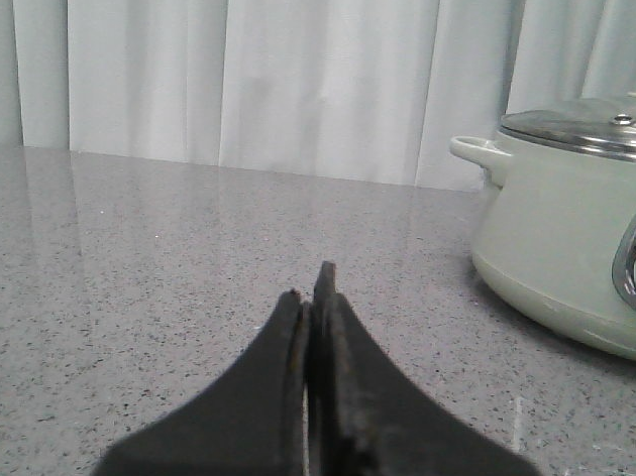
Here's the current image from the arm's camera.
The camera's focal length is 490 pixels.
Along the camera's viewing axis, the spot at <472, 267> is 46 centimeters out.
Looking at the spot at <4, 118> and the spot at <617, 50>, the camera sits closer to the spot at <617, 50>.
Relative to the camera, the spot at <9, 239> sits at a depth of 44 centimeters.
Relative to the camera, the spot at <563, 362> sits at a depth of 32 centimeters.
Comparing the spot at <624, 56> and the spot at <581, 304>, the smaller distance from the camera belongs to the spot at <581, 304>.
